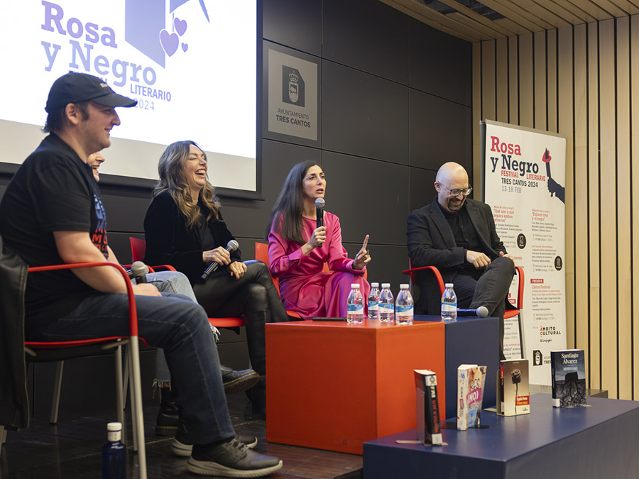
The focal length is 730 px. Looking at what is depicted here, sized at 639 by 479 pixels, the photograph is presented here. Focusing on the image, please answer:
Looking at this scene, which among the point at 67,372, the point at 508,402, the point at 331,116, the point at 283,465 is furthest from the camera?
the point at 331,116

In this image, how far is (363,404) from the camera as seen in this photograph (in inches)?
104

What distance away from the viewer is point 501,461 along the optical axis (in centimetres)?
215

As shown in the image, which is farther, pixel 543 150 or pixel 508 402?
pixel 543 150

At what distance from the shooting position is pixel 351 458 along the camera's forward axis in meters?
2.63

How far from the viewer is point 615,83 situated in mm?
5911

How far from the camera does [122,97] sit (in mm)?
2363

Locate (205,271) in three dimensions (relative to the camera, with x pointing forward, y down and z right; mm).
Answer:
(3260, 143, -509)

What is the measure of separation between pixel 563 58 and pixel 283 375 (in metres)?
4.47

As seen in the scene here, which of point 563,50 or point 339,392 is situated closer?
point 339,392

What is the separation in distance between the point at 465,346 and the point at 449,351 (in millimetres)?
153

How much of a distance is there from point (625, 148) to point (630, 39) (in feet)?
2.86

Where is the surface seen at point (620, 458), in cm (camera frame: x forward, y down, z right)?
(297, 89, 122)

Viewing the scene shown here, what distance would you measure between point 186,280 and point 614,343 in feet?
13.7

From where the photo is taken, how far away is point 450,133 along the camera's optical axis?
6.43 m

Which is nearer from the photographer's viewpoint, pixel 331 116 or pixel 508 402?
pixel 508 402

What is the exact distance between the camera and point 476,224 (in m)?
4.52

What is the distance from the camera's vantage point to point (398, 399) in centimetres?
273

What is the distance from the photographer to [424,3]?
568 cm

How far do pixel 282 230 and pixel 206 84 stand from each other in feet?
3.49

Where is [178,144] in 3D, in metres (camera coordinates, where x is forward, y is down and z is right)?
(3.51, -0.46, -0.68)

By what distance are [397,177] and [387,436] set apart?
3537mm

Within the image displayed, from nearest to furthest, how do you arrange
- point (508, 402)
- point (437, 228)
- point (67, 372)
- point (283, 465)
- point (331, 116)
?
point (283, 465)
point (508, 402)
point (67, 372)
point (437, 228)
point (331, 116)
